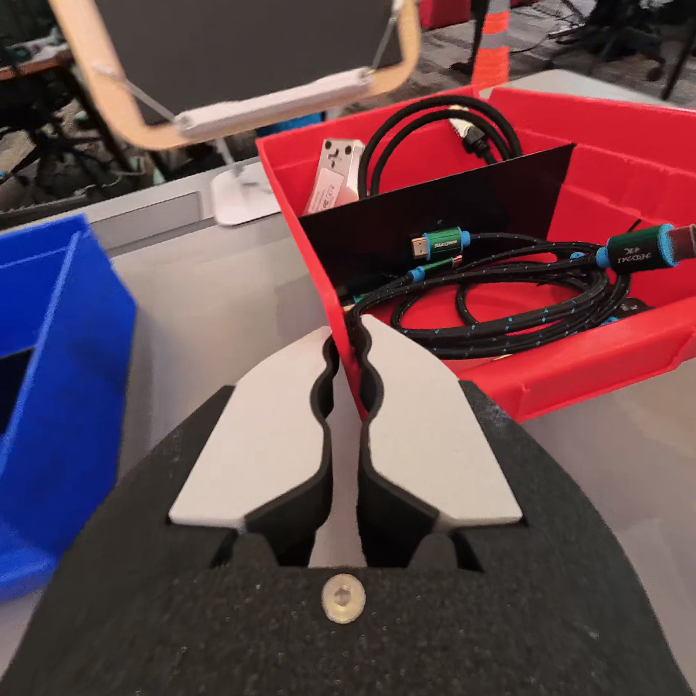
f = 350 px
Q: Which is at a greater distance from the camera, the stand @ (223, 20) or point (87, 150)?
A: My answer is point (87, 150).
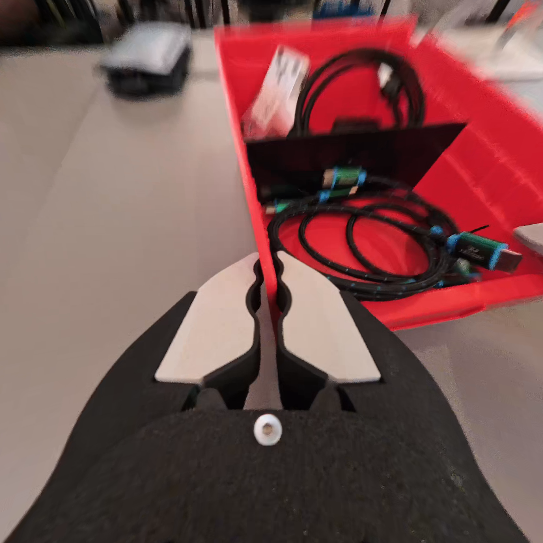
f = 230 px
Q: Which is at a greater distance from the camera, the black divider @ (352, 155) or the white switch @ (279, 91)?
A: My answer is the white switch.
